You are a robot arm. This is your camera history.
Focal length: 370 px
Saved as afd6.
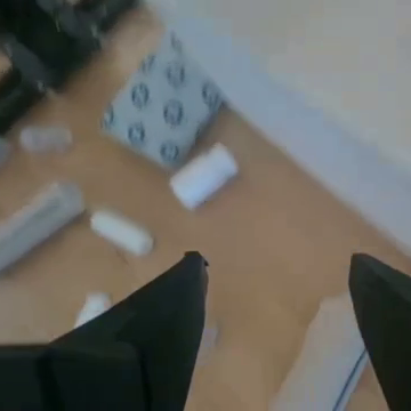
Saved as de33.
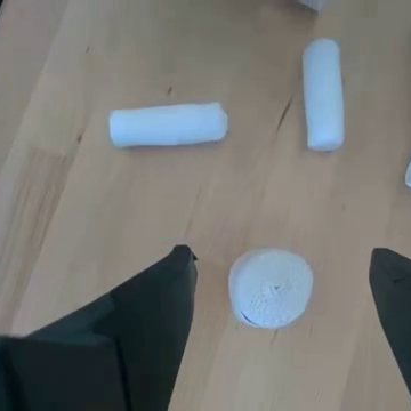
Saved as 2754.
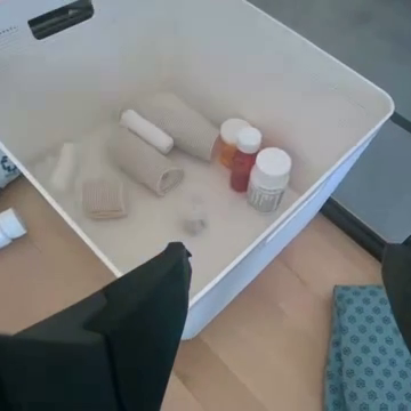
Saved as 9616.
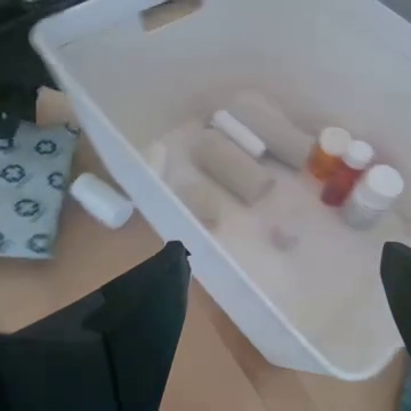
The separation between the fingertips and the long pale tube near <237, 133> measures 40.4 cm.
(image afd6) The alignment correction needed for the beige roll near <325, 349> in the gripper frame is 5.5 cm to the right and 17.1 cm down.
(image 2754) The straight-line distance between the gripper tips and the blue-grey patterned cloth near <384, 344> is 36.6 cm.
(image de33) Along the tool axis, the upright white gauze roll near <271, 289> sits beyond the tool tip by 8.8 cm.
